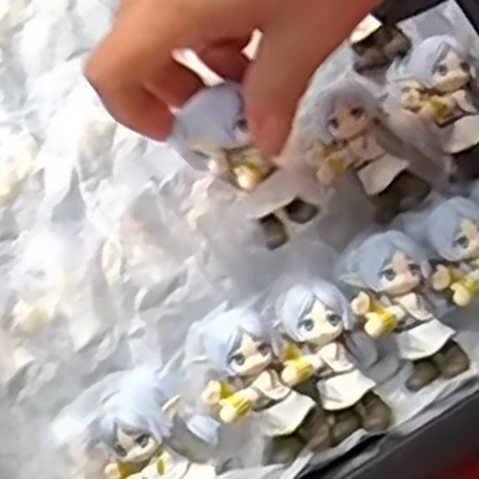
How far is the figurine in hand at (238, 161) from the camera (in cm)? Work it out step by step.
Opposite edges: (191, 97), (300, 229)
Real size ≈ 6.1 cm
Size in the image = √((300 - 191)² + (229 - 97)²) = 171 px
Focal length ≈ 880 px
Distance = focal length · real size / size in the image = 880 · 6.1 / 171 = 31.4 cm
